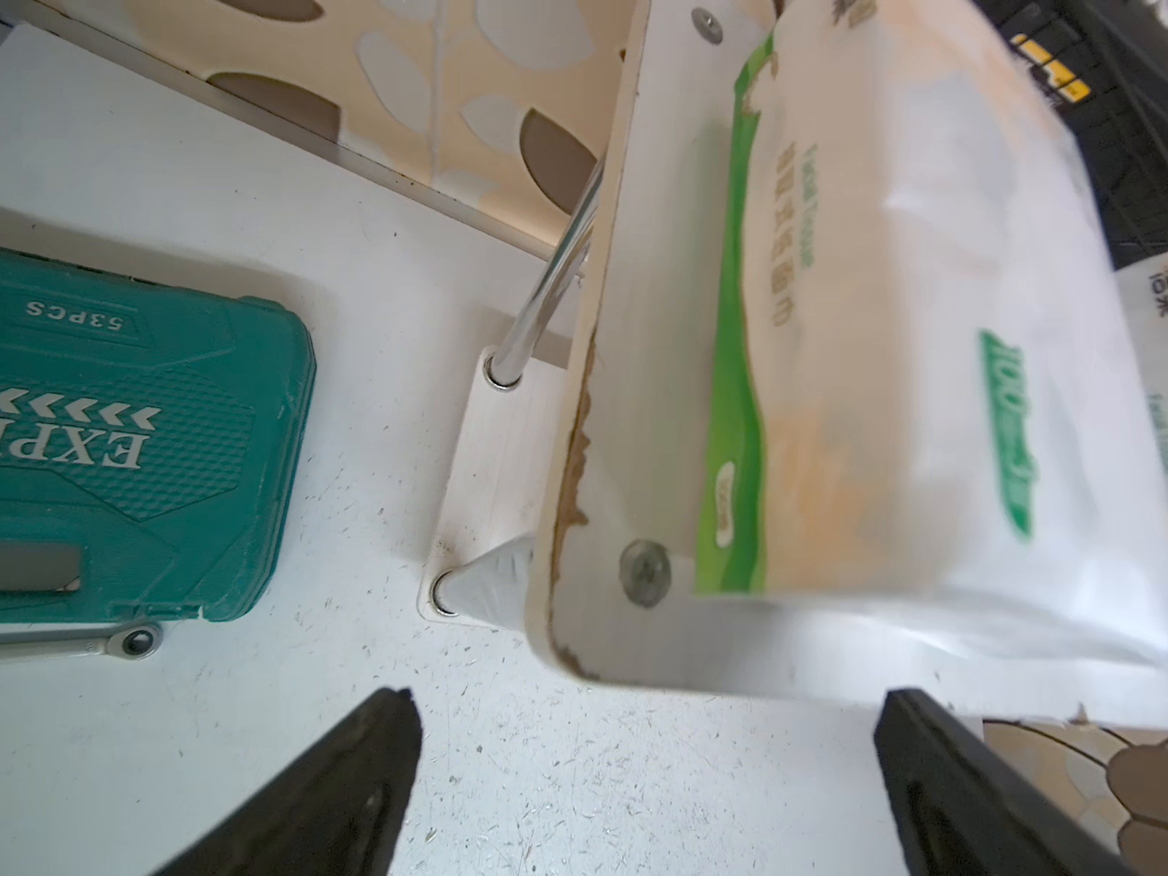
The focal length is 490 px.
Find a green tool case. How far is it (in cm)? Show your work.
Location: (129, 390)
Opposite edges: (133, 279), (133, 620)
Size in pixels = 620 − 279 = 341 px
Real size ≈ 18.7 cm
Distance from the camera = focal length × real size / size in pixels = 490 × 18.7 / 341 = 26.9 cm
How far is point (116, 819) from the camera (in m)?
0.280
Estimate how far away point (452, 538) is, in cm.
34.3
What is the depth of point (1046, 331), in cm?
8.0
